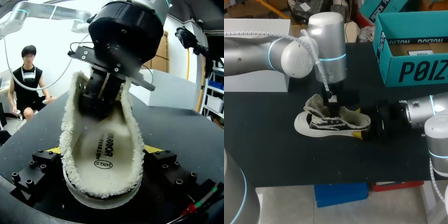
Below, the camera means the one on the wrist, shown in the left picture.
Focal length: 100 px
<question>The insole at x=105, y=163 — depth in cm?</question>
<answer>Roughly 8.5 cm.</answer>
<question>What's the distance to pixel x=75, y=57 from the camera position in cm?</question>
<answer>Roughly 11.1 cm.</answer>
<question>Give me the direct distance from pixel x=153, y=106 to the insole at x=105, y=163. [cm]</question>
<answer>Roughly 34.4 cm.</answer>
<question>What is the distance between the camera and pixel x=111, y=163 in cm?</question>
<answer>Roughly 8.4 cm.</answer>
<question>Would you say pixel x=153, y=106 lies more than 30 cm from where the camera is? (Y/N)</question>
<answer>Y.</answer>
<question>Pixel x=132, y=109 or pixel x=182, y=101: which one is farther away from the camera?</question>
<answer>Pixel x=182, y=101.</answer>
